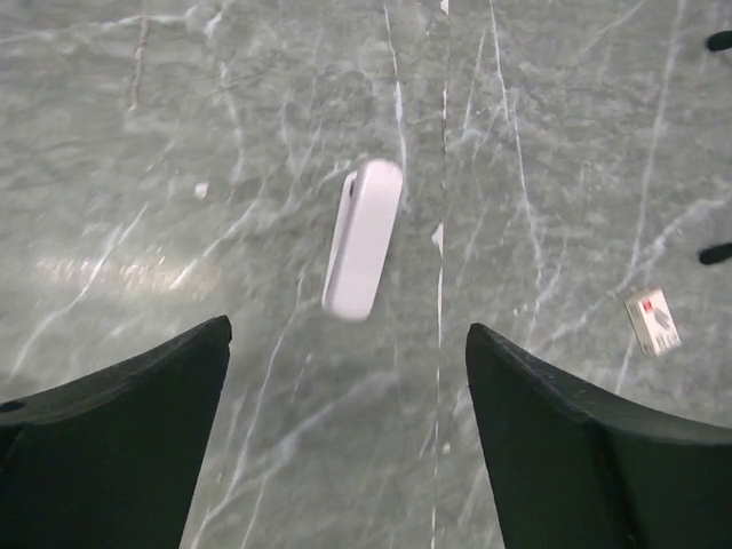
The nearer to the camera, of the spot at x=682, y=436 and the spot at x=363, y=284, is the spot at x=682, y=436.
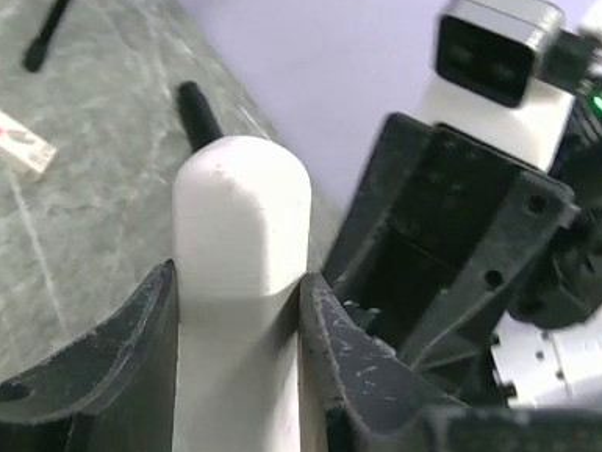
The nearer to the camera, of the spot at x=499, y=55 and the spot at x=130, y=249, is the spot at x=499, y=55.
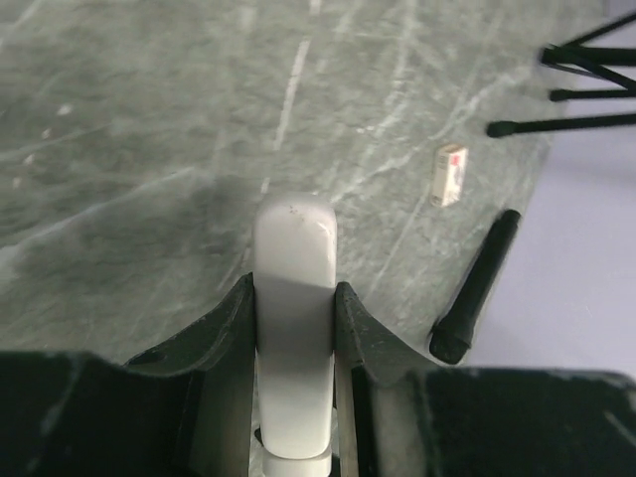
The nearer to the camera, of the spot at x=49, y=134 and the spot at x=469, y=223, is the spot at x=49, y=134.
